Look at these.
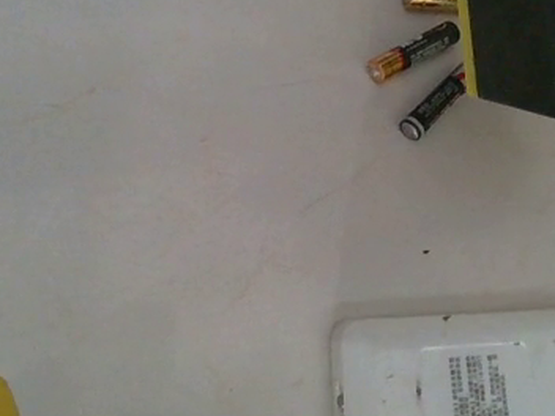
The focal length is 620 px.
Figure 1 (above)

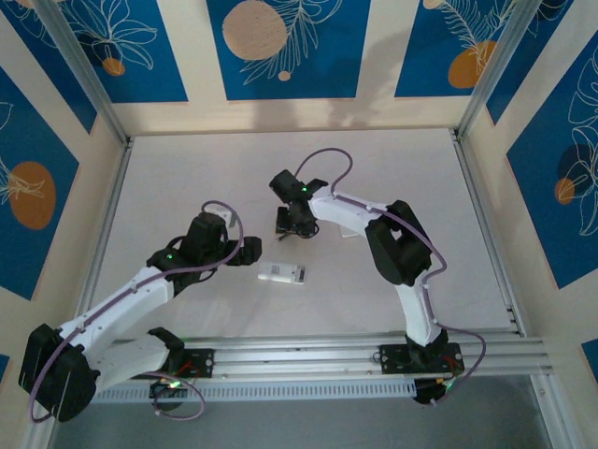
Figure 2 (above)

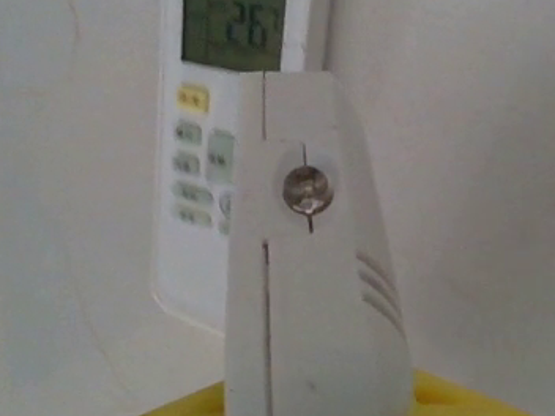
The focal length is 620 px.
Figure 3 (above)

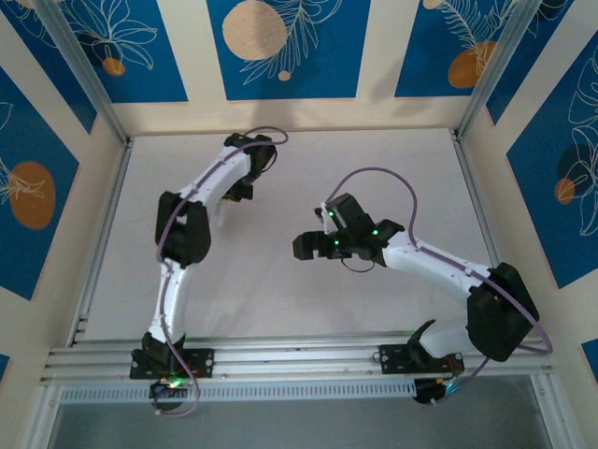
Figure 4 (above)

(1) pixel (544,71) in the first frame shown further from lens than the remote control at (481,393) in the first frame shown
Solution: no
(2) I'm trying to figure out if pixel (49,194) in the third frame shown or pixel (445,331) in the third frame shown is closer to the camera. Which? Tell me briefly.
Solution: Pixel (445,331) in the third frame shown.
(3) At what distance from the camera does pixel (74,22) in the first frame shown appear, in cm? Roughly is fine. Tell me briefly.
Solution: 22 centimeters or so.
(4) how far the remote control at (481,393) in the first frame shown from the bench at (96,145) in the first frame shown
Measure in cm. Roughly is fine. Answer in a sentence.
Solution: My estimate is 16 centimeters.
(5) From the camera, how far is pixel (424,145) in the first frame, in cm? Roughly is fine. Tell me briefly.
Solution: About 24 centimeters from the camera.
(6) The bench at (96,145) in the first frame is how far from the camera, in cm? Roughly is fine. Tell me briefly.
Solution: Estimated at 22 centimeters.
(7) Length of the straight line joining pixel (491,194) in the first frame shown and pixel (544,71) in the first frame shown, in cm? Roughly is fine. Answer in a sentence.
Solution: That's roughly 10 centimeters.
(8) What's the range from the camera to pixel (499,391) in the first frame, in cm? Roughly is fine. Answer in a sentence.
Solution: I'd say 21 centimeters.
